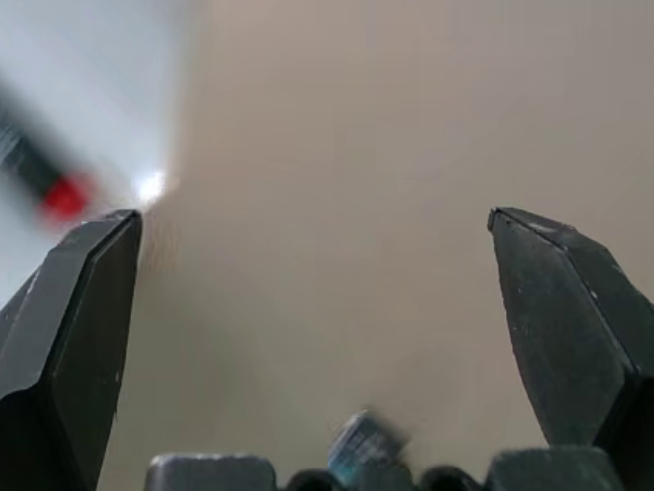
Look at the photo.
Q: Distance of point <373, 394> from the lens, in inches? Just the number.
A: 7.4
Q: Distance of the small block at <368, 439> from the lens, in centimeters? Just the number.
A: 18.3
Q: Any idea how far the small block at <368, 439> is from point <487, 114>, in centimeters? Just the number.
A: 12.2
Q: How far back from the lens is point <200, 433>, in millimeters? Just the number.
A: 178
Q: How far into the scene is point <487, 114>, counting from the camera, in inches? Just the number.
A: 8.9
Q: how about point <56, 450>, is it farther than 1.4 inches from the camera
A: Yes
